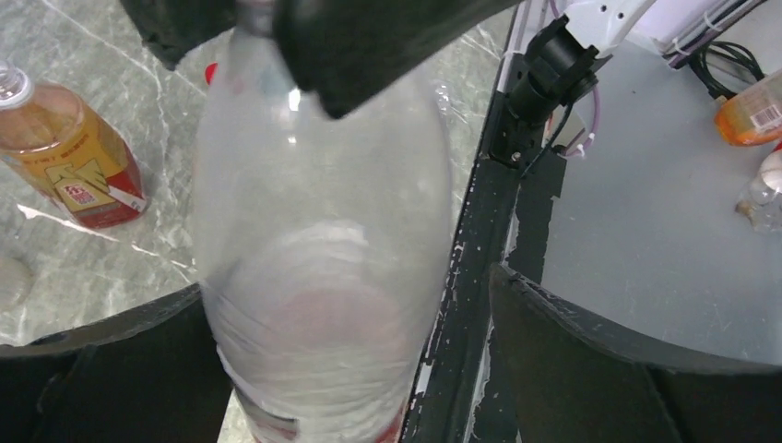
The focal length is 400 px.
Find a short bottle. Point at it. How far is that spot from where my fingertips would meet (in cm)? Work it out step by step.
Where the fingertips would meet: pixel (373, 270), depth: about 14.9 cm
Short bottle: pixel (64, 149), depth: about 29.0 cm
Ahead = object depth - fingertip depth = 29.0 - 14.9 = 14.1 cm
Right of the fingertips: about -23.4 cm
Down from the fingertips: about -7.2 cm
Straight-line distance = sqrt(ahead^2 + right^2 + down^2) = sqrt(14.1^2 + (-23.4)^2 + (-7.2)^2) = 28.3 cm
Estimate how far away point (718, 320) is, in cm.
52.8
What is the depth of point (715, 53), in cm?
73.8
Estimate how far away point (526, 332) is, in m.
0.111
